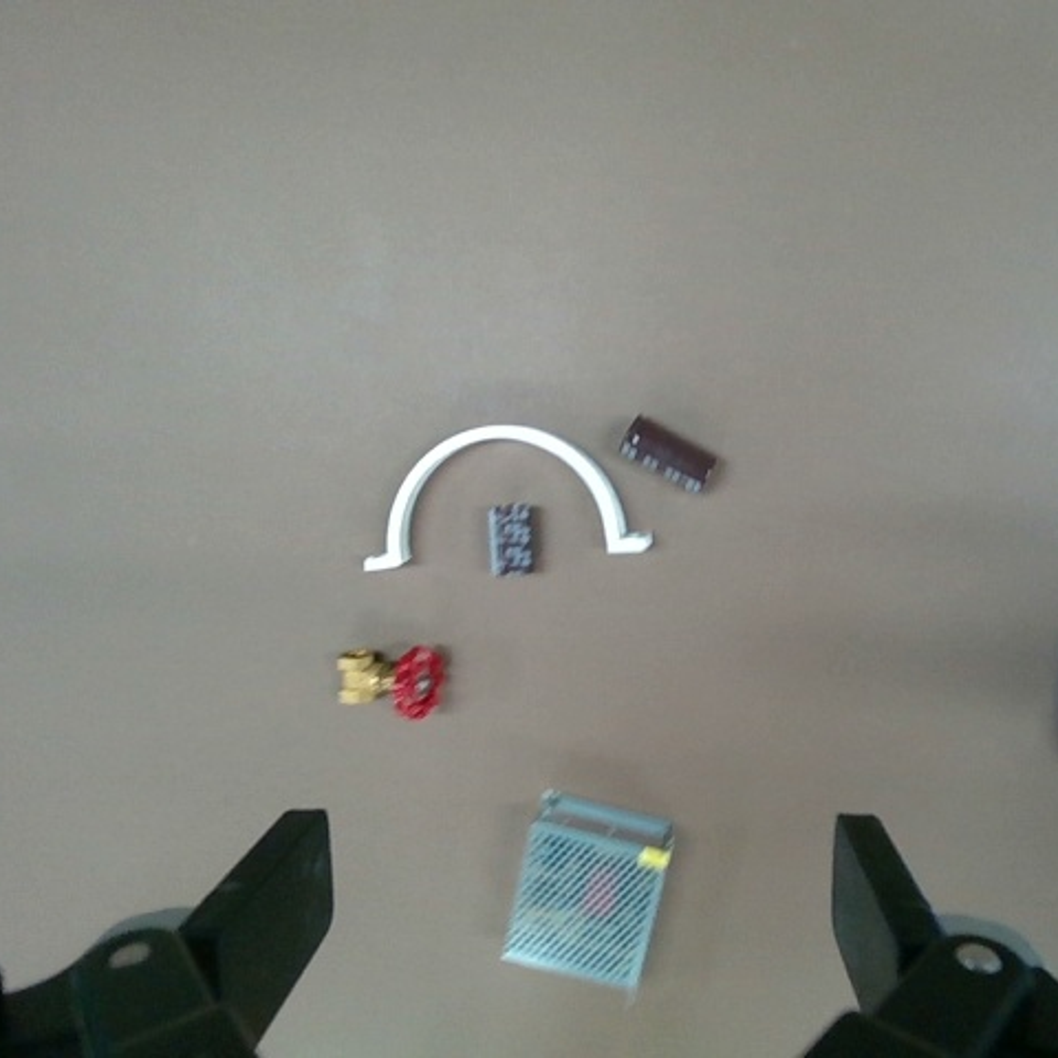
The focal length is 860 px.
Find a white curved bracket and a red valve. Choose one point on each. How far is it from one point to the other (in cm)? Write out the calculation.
White curved bracket: at (620, 541), depth ≈ 58.0 cm
Red valve: at (419, 673), depth ≈ 60.0 cm
Offset in the image plane ≈ 16.9 cm
Depth offset = 60.0 - 58.0 = 2.0 cm
Distance = √(offset in the image plane² + depth offset²) = √(16.9² + 2.0²) = 17.0 cm
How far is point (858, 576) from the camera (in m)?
0.595
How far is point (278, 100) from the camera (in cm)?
58.1
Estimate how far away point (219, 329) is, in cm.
60.7
